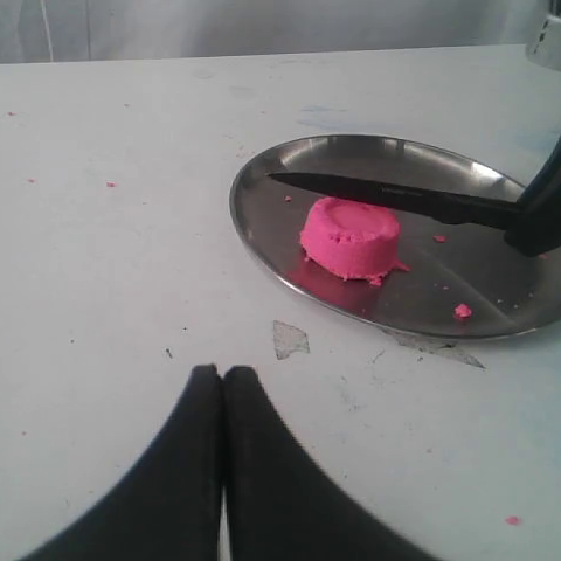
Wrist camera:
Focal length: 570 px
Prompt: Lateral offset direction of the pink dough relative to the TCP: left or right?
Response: Looks like right.

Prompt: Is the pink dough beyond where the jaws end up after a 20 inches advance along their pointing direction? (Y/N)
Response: N

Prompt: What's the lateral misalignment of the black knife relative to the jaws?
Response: It's 3.9 inches to the right.

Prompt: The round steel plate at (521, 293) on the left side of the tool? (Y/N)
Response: N

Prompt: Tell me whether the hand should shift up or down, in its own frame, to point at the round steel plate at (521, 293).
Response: It's down in the gripper's frame.

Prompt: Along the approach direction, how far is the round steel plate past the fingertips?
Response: Around 9.9 inches to go.

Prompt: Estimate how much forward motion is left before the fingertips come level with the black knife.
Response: 10.5 inches or so.

